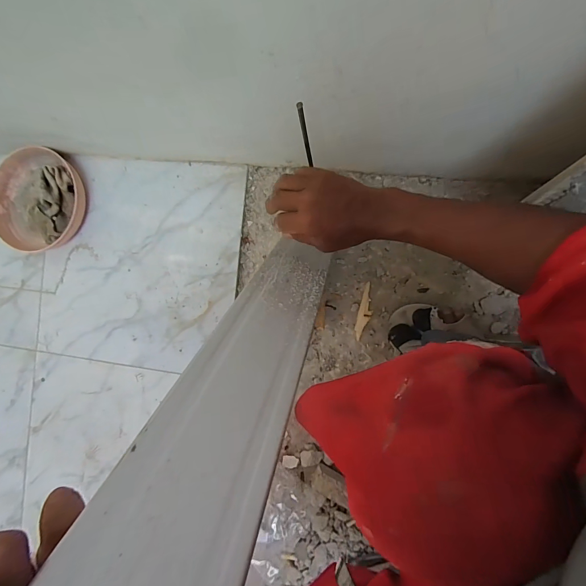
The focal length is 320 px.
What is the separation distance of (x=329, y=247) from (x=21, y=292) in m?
0.635

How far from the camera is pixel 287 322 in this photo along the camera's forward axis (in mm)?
283

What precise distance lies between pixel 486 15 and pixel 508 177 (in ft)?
0.949

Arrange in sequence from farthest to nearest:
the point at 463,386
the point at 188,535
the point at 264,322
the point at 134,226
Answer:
1. the point at 134,226
2. the point at 264,322
3. the point at 463,386
4. the point at 188,535

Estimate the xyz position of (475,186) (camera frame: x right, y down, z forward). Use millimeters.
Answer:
(296, -172, 522)

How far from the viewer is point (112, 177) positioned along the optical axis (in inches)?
23.39

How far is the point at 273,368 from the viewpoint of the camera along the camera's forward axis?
0.759 ft

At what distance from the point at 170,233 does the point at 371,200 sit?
1.260ft

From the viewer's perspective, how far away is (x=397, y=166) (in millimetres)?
483

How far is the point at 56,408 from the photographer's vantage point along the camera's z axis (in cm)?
63.4

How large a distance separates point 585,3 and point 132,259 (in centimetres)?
63.2

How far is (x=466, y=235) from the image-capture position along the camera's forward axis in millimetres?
298

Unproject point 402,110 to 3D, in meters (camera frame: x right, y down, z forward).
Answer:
(0.116, -0.194, 0.339)

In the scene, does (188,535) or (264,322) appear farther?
(264,322)

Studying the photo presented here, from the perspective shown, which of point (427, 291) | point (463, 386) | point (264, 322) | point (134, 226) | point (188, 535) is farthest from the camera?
point (134, 226)

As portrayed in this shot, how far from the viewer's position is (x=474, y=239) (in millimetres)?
294

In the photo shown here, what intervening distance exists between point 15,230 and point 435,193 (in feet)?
2.505

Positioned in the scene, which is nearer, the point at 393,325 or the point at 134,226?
the point at 393,325

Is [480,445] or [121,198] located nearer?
[480,445]

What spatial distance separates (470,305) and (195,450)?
48.3 centimetres

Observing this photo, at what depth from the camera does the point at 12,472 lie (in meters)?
0.657

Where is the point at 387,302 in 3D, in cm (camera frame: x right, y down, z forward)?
(15.6, 1.5, 53.5)

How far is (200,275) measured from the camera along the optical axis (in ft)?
1.862
